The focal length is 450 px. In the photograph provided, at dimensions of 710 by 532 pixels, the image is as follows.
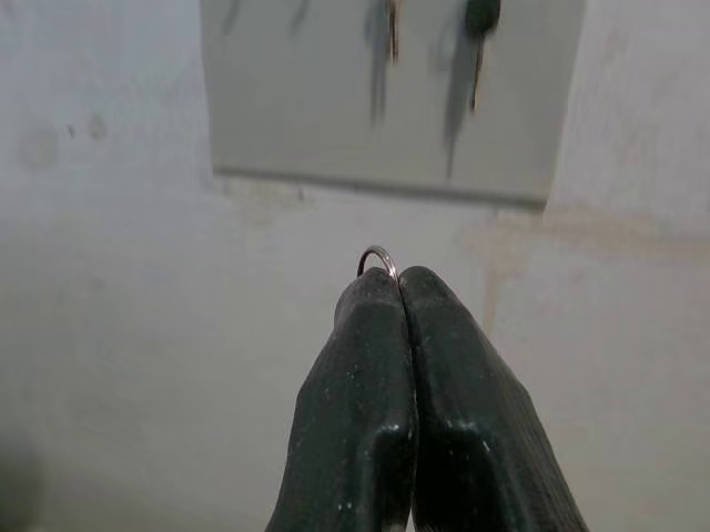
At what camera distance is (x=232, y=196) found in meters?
0.421

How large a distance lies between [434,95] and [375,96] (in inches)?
1.75

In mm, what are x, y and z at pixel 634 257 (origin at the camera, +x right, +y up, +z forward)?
(197, 4, 320)

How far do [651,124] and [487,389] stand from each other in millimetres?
305

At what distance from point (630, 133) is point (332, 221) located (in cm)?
22.8

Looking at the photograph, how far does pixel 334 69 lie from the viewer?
34.1cm

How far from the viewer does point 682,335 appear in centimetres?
32.7

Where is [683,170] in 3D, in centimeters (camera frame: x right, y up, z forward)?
(21.2, 6.0, 29.2)

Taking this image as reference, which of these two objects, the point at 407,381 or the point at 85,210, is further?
the point at 85,210

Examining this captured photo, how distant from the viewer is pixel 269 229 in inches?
16.48

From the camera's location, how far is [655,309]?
328 mm

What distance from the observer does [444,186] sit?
344 millimetres

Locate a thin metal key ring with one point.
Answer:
[381, 257]

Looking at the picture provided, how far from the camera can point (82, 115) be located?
1.492ft

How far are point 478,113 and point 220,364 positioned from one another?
37.4 centimetres

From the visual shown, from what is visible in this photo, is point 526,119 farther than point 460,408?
Yes

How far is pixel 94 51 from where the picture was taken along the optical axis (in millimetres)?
422
